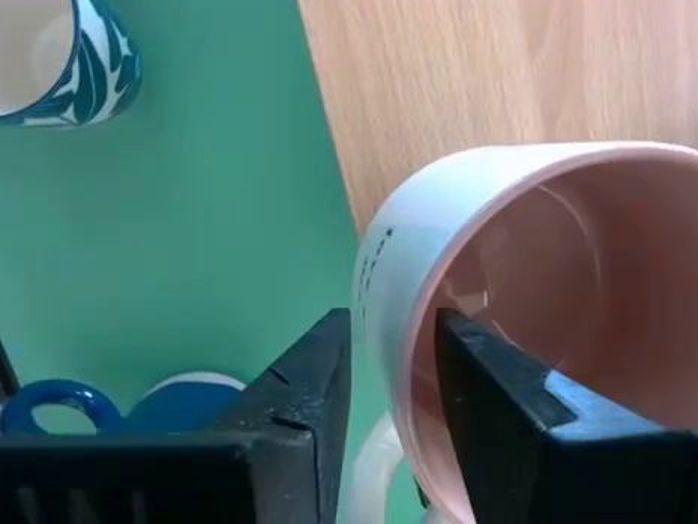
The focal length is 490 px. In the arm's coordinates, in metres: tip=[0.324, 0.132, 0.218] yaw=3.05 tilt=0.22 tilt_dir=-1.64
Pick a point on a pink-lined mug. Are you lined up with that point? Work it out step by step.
Pink-lined mug: at (622, 254)
Where the gripper would land: (376, 238)
Error right in the picture ≈ 0.075 m
Error up in the picture ≈ 0.012 m (measured parallel to the ground, though from here the point appears below the landing spot)
Picture right, in the arm's axes = (cos(yaw), sin(yaw)) = (cos(3.05), sin(3.05)) = (-0.996, 0.091)
Picture up, in the arm's axes = (-sin(yaw), cos(yaw)) = (-0.091, -0.996)
Move = error right × picture right + error up × picture up = 0.075 × (-0.996, 0.091) + 0.012 × (-0.091, -0.996) = (-0.076, -0.005) m
Goal = tip + move = (0.324, 0.132) + (-0.076, -0.005) = (0.248, 0.127) m
Length of the move = √((-0.076)² + (-0.005)²) = 0.076 m
Lined up (within 0.02 m)? 0.076 ≥ 0.02, so no
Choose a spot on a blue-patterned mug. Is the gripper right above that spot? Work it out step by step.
Blue-patterned mug: at (11, 53)
Where the gripper would land: (376, 238)
Error right in the picture ≈ -0.203 m
Error up in the picture ≈ 0.107 m
Picture right, in the arm's axes = (cos(yaw), sin(yaw)) = (cos(3.05), sin(3.05)) = (-0.996, 0.091)
Picture up, in the arm's axes = (-sin(yaw), cos(yaw)) = (-0.091, -0.996)
Move = error right × picture right + error up × picture up = -0.203 × (-0.996, 0.091) + 0.107 × (-0.091, -0.996) = (0.192, -0.125) m
Goal = tip + move = (0.324, 0.132) + (0.192, -0.125) = (0.516, 0.007) m
Length of the move = √(0.192² + (-0.125)²) = 0.229 m
Lined up (within 0.02 m)? 0.229 ≥ 0.02, so no
